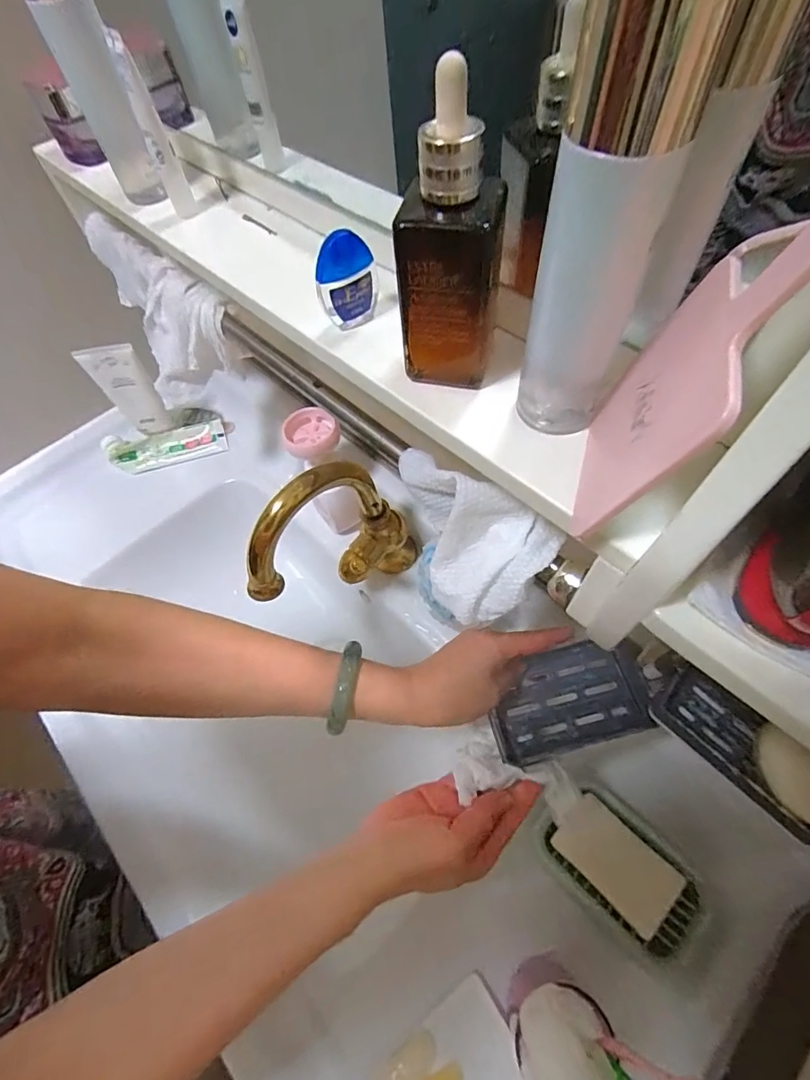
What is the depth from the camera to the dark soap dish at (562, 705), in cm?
39.0
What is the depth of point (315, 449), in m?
0.564
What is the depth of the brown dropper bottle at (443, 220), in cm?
22.8
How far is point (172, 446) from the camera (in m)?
0.724
